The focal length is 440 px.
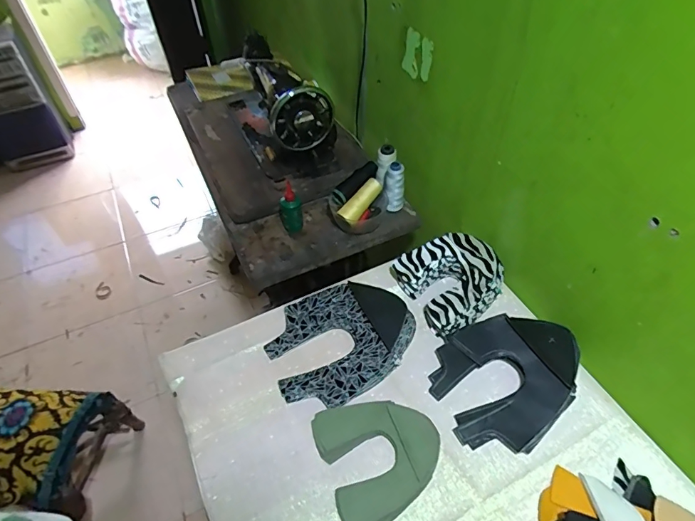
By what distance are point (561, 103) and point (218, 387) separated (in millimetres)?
648

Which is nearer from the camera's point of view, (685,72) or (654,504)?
(685,72)

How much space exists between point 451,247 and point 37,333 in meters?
1.60

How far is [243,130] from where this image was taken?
114.5 centimetres

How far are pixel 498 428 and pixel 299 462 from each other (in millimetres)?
290

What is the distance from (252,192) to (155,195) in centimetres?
132.7

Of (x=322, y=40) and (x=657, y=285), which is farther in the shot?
(x=322, y=40)

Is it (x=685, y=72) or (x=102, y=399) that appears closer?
(x=685, y=72)

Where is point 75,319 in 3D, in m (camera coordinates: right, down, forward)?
(-1.037, 0.224, 1.663)

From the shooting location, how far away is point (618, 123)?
50.8 cm

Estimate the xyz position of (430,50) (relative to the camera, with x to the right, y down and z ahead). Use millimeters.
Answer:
(149, -375, 782)

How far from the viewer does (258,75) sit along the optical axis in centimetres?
102.3

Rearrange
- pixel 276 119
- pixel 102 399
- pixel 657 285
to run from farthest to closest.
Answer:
1. pixel 102 399
2. pixel 276 119
3. pixel 657 285

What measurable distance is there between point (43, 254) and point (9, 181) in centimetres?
52.6

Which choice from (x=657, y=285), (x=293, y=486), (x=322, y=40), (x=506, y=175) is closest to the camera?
(x=657, y=285)

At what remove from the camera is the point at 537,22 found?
0.56 metres

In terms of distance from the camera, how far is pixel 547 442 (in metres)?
0.63

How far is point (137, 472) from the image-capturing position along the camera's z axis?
131.5 cm

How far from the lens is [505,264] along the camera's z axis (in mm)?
775

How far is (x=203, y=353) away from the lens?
2.389ft

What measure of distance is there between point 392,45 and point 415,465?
0.77 metres

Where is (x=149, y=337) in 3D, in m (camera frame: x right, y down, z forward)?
(-0.724, 0.279, 1.594)

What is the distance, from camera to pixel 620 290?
23.22 inches
